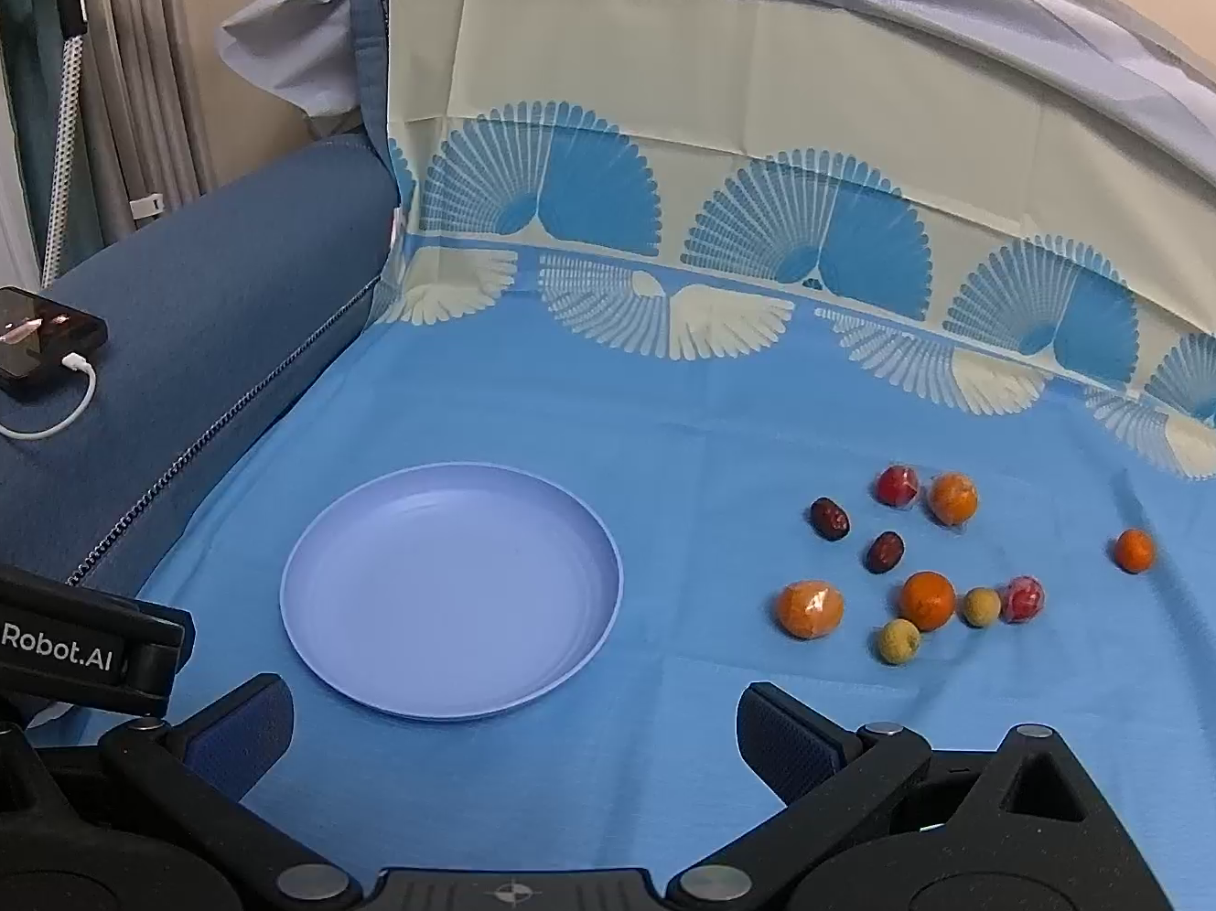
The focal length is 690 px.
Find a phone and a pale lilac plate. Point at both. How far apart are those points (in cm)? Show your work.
Phone: pixel (22, 333), depth ≈ 34.7 cm
Pale lilac plate: pixel (586, 632), depth ≈ 37.4 cm
Gap across the image ≈ 40.5 cm
Depth gap = 37.4 - 34.7 = 2.7 cm
Total distance = √(gap across the image² + depth gap²) = √(40.5² + 2.7²) = 40.6 cm
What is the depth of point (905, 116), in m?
0.517
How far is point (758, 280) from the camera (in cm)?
65.8
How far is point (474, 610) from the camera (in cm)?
39.5
